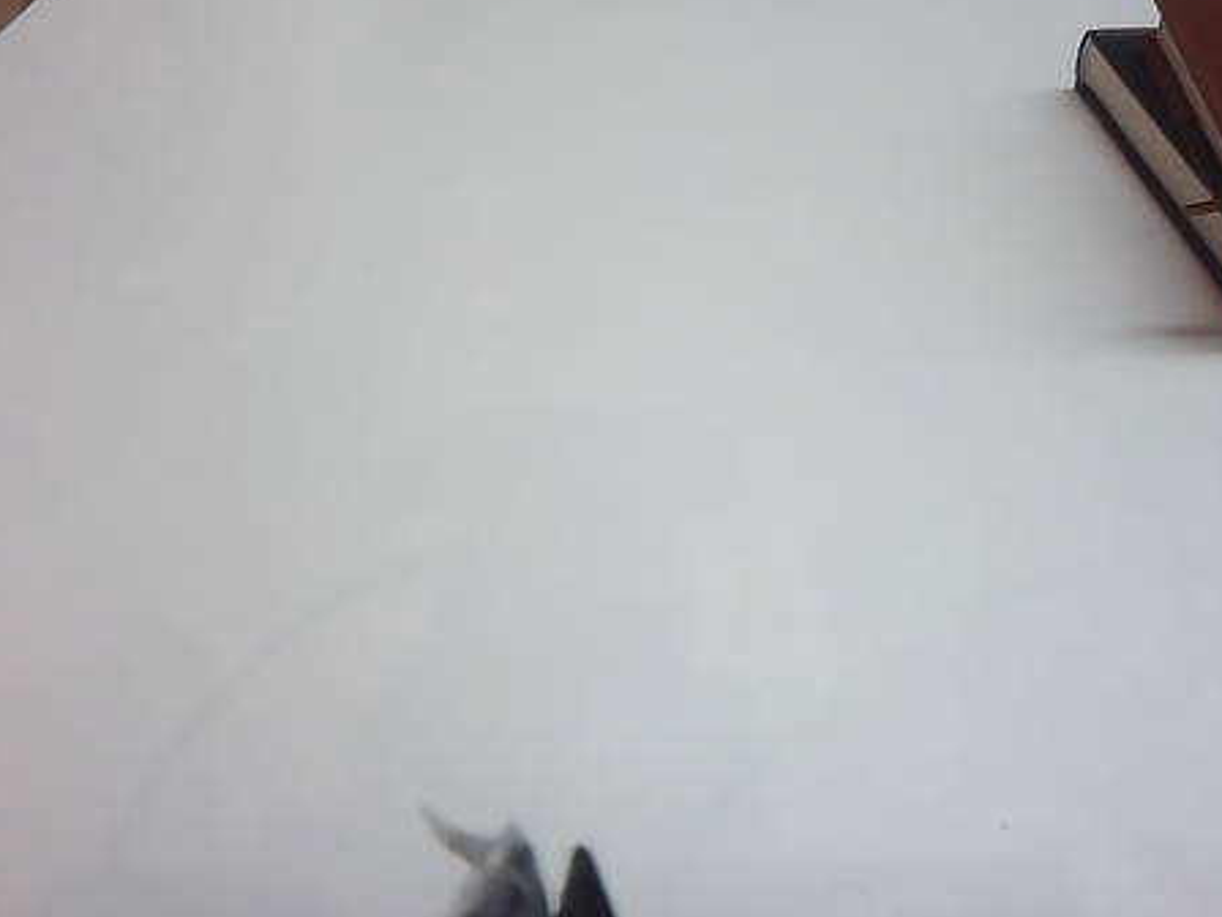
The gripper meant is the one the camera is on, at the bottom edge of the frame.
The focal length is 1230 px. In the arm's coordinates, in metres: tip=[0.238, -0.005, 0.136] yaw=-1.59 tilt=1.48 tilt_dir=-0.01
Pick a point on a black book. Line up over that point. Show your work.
Black book: pixel (1133, 91)
Going straight down, the gripper lands: below the image
Gap right in the image ≈ 0.171 m
Gap up in the image ≈ 0.378 m
Image right, in the arm's axes = (cos(yaw), sin(yaw)) = (cos(-1.59), sin(-1.59)) = (-0.019, -1.000)
Image up, in the arm's axes = (-sin(yaw), cos(yaw)) = (1.000, -0.019)
Move = gap right × image right + gap up × image up = 0.171 × (-0.019, -1.000) + 0.378 × (1.000, -0.019) = (0.375, -0.178) m
Goal = tip + move = (0.238, -0.005) + (0.375, -0.178) = (0.613, -0.183) m
Distance to move = √(0.375² + (-0.178)²) = 0.415 m
Lined up before the move (within 0.02 m)? 0.415 ≥ 0.02, so no
